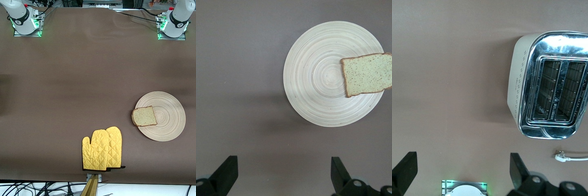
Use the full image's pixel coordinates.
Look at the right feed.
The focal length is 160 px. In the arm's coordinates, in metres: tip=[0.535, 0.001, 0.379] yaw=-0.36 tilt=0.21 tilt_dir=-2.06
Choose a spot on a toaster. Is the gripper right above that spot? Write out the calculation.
Toaster: pixel (555, 83)
Going straight down, the gripper lands at: (474, 80)
Gap right in the picture ≈ 0.183 m
Gap up in the picture ≈ 0.029 m
Picture right, in the arm's axes = (cos(yaw), sin(yaw)) = (cos(-0.36), sin(-0.36)) = (0.936, -0.352)
Picture up, in the arm's axes = (-sin(yaw), cos(yaw)) = (0.352, 0.936)
Move = gap right × picture right + gap up × picture up = 0.183 × (0.936, -0.352) + 0.029 × (0.352, 0.936) = (0.181, -0.037) m
New position = tip + move = (0.535, 0.001) + (0.181, -0.037) = (0.716, -0.036) m
Length of the move = √(0.181² + (-0.037)²) = 0.185 m
Lined up (within 0.02 m)? 0.185 ≥ 0.02, so no
